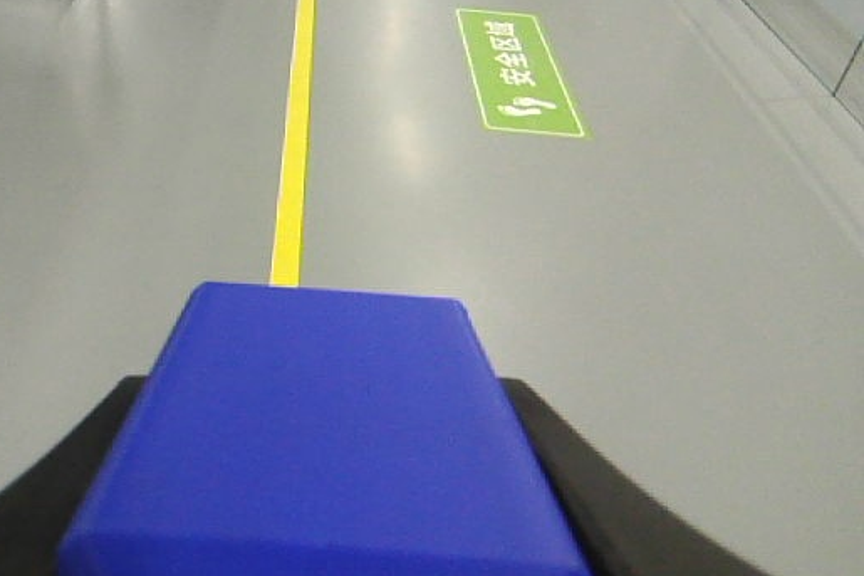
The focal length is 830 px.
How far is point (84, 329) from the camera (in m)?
1.459
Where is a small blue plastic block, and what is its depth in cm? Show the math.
Location: (321, 489)
Edges: (101, 472), (541, 472)
Size in pixels = 541 - 101 = 440 px
Real size ~ 4.5 cm
Depth = focal length * real size / size in pixels = 830 * 4.5 / 440 = 8.5 cm
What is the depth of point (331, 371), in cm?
10.3
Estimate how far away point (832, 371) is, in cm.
156.1
